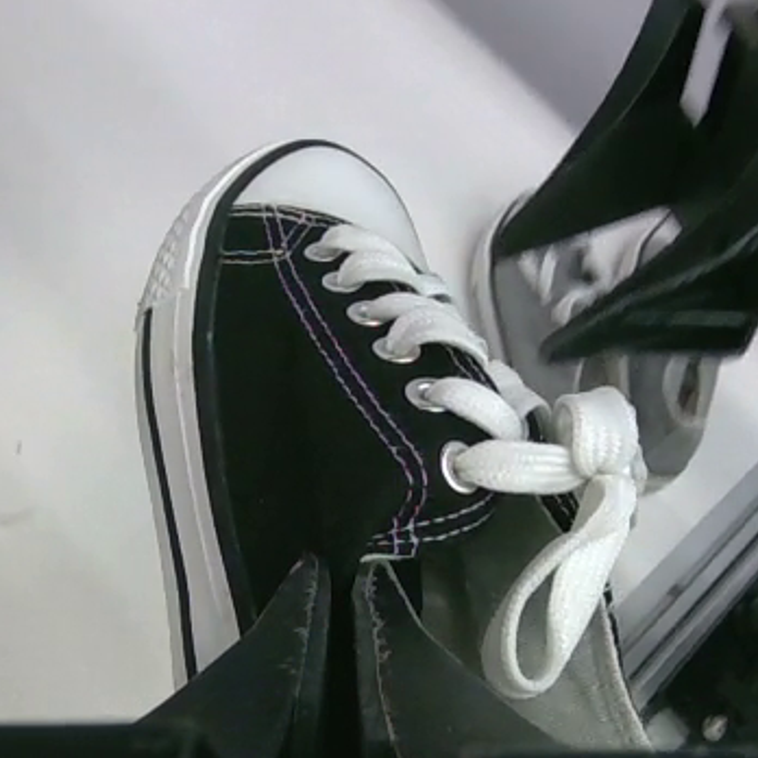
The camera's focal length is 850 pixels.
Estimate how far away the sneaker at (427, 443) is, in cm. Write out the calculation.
True span: about 9.8 cm
Endpoints: (145, 446), (637, 442)
Span in the image = sqrt((637 - 145)^2 + (446 - 442)^2) = 492 px
Distance from the camera = focal length * true span / span in the image = 850 * 9.8 / 492 = 16.9 cm
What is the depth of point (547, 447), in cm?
15.8
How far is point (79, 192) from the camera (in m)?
0.572
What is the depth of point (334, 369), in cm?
17.5
